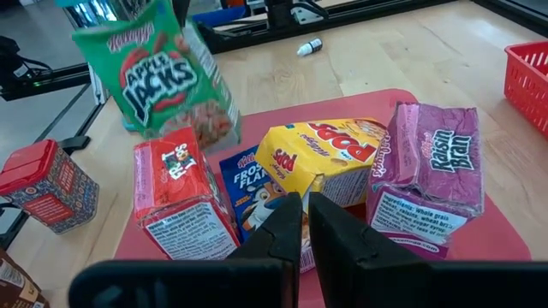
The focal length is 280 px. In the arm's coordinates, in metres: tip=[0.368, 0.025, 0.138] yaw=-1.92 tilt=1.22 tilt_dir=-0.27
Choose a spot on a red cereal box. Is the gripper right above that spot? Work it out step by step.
Red cereal box: at (183, 215)
Going straight down, the gripper lands: below the image
Error right in the image ≈ -0.066 m
Error up in the image ≈ 0.020 m
Image right, in the arm's axes = (cos(yaw), sin(yaw)) = (cos(-1.92), sin(-1.92)) = (-0.342, -0.940)
Image up, in the arm's axes = (-sin(yaw), cos(yaw)) = (0.940, -0.342)
Move = error right × image right + error up × image up = -0.066 × (-0.342, -0.940) + 0.020 × (0.940, -0.342) = (0.041, 0.055) m
New position = tip + move = (0.368, 0.025) + (0.041, 0.055) = (0.409, 0.080) m
Length of the move = √(0.041² + 0.055²) = 0.069 m
Lined up (within 0.02 m)? 0.069 ≥ 0.02, so no
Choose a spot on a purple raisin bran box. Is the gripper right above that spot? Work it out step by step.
Purple raisin bran box: at (425, 185)
Going straight down, the gripper lands: below the image
Error right in the image ≈ 0.053 m
Error up in the image ≈ 0.014 m
Image right, in the arm's axes = (cos(yaw), sin(yaw)) = (cos(-1.92), sin(-1.92)) = (-0.342, -0.940)
Image up, in the arm's axes = (-sin(yaw), cos(yaw)) = (0.940, -0.342)
Move = error right × image right + error up × image up = 0.053 × (-0.342, -0.940) + 0.014 × (0.940, -0.342) = (-0.005, -0.055) m
New position = tip + move = (0.368, 0.025) + (-0.005, -0.055) = (0.363, -0.030) m
Length of the move = √((-0.005)² + (-0.055)²) = 0.055 m
Lined up (within 0.02 m)? 0.055 ≥ 0.02, so no
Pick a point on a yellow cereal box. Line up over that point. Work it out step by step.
Yellow cereal box: at (314, 155)
Going straight down, the gripper lands: below the image
Error right in the image ≈ 0.007 m
Error up in the image ≈ 0.080 m
Image right, in the arm's axes = (cos(yaw), sin(yaw)) = (cos(-1.92), sin(-1.92)) = (-0.342, -0.940)
Image up, in the arm's axes = (-sin(yaw), cos(yaw)) = (0.940, -0.342)
Move = error right × image right + error up × image up = 0.007 × (-0.342, -0.940) + 0.080 × (0.940, -0.342) = (0.073, -0.034) m
New position = tip + move = (0.368, 0.025) + (0.073, -0.034) = (0.441, -0.009) m
Length of the move = √(0.073² + (-0.034)²) = 0.081 m
Already lined up (within 0.02 m)? 0.081 ≥ 0.02, so no
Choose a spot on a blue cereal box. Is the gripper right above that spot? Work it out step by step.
Blue cereal box: at (255, 192)
Going straight down, the gripper lands: below the image
Error right in the image ≈ -0.048 m
Error up in the image ≈ 0.090 m
Image right, in the arm's axes = (cos(yaw), sin(yaw)) = (cos(-1.92), sin(-1.92)) = (-0.342, -0.940)
Image up, in the arm's axes = (-sin(yaw), cos(yaw)) = (0.940, -0.342)
Move = error right × image right + error up × image up = -0.048 × (-0.342, -0.940) + 0.090 × (0.940, -0.342) = (0.101, 0.014) m
New position = tip + move = (0.368, 0.025) + (0.101, 0.014) = (0.469, 0.039) m
Length of the move = √(0.101² + 0.014²) = 0.102 m
Lined up (within 0.02 m)? 0.102 ≥ 0.02, so no
